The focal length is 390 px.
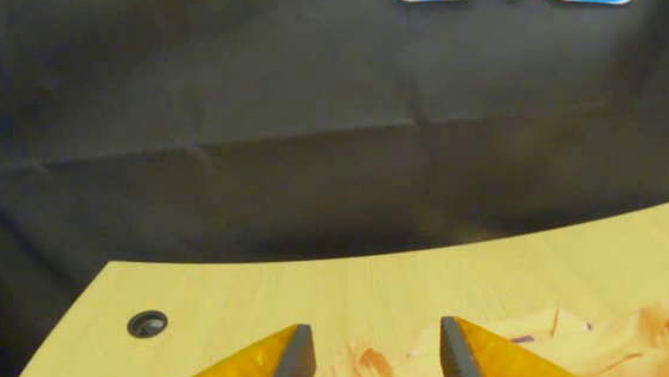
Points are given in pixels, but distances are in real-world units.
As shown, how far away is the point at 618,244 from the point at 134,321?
67.0 cm

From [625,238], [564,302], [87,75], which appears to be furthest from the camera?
[87,75]

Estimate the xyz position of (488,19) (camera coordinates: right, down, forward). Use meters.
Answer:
(0.215, -0.270, 0.453)

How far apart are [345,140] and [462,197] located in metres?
0.20

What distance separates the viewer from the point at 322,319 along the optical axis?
0.41m

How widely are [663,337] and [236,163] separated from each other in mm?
615

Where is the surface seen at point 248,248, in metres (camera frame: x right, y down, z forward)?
(-0.143, 0.113, 0.608)

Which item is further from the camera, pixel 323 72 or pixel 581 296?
pixel 323 72

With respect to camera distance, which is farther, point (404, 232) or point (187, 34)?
point (404, 232)

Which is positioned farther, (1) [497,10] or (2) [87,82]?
(2) [87,82]

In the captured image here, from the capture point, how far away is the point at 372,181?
555 mm

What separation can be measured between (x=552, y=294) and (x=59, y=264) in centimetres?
89.1

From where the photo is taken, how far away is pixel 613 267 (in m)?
0.39

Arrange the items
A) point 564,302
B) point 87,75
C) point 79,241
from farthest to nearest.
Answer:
1. point 79,241
2. point 87,75
3. point 564,302

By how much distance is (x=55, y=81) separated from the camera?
0.51 meters

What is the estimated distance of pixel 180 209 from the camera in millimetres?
585

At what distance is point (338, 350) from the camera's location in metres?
0.36

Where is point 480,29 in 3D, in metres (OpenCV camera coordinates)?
(0.203, -0.254, 0.461)

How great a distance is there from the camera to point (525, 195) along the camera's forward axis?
545 mm

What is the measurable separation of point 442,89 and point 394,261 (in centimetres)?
28.0

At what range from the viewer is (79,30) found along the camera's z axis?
18.93 inches

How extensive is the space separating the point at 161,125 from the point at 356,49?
32.3 centimetres

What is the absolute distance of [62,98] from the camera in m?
0.52
